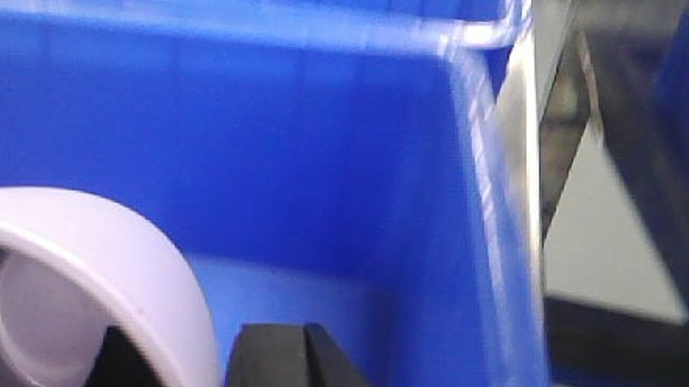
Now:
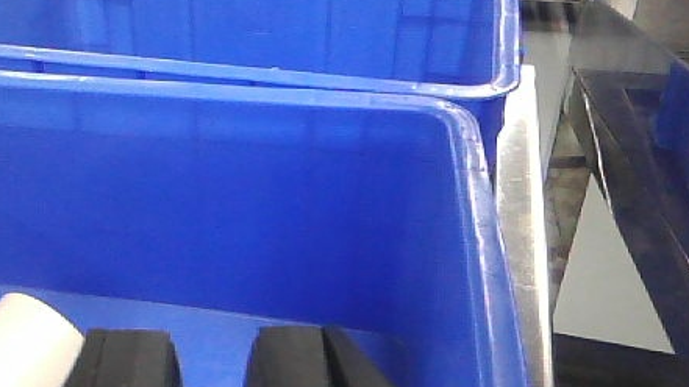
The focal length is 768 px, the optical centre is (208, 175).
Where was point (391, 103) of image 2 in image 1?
[390, 44]
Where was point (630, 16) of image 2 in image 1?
out of view
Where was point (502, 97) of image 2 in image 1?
[508, 44]
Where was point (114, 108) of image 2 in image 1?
[88, 37]
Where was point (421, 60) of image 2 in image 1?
[415, 8]
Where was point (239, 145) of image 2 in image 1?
[223, 84]
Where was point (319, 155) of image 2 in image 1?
[308, 98]
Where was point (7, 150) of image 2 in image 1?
out of view
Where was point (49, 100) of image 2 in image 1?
[16, 25]
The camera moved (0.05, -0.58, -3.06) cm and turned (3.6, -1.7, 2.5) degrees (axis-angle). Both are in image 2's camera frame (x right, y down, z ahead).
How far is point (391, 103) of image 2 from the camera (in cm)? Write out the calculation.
In image 1: (390, 44)
Lens distortion: small
With the camera's turn undone = (390, 44) rotated by (-3.6, 1.7, -2.5) degrees = (408, 84)
Parallax in y = 84 − 103 = -19 px
Pixels from centre = 84 − 175 = -91 px
Depth = (focal length × move down − pixels from centre × move ahead) / parallax = (768 × (-0.58) − (-91) × (-3.06)) / (-19) = (-445.44 − 278.46) / (-19) = -723.9 / (-19) = 38.1 cm
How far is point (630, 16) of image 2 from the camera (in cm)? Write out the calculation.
In image 1: out of view, so can't triangulate
Depth ≈ 63.0 cm
